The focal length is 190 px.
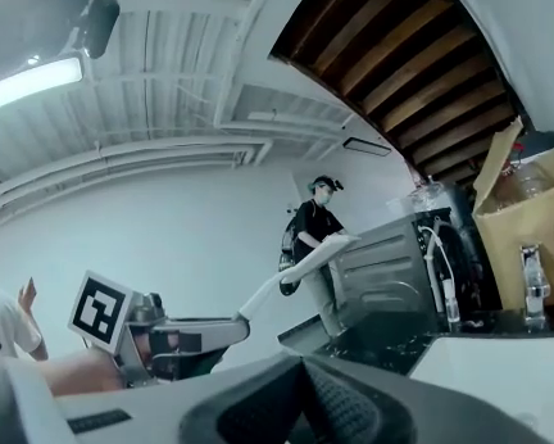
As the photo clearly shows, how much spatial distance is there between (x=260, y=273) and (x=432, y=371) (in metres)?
2.04

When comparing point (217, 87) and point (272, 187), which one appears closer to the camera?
point (217, 87)

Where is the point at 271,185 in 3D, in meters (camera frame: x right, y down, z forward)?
(-0.079, -0.490, 2.627)

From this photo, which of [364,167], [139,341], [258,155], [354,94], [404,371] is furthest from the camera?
[364,167]

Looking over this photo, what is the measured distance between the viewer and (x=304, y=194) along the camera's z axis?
2.79 meters

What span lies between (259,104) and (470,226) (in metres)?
2.34

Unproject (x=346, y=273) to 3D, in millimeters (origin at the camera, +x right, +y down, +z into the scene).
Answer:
(383, 279, 986)

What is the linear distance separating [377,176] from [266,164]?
238.4 centimetres

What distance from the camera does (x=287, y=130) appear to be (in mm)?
2222

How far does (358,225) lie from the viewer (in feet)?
9.85

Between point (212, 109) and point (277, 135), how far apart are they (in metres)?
0.82

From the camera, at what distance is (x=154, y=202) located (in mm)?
2024

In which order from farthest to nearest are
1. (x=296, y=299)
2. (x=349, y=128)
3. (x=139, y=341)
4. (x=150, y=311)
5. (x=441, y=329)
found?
(x=349, y=128) > (x=296, y=299) > (x=441, y=329) > (x=150, y=311) > (x=139, y=341)

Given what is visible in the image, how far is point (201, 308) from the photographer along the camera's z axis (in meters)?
1.82

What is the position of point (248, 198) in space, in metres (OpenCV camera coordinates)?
(-0.358, -0.297, 2.440)

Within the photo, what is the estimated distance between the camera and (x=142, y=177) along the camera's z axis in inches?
81.14

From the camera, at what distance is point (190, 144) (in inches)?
74.29

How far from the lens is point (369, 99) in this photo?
1.59 meters

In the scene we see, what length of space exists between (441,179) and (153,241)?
337.4 cm

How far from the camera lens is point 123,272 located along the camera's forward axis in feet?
5.50

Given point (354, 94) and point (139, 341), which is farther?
point (354, 94)

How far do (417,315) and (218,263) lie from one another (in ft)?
6.33
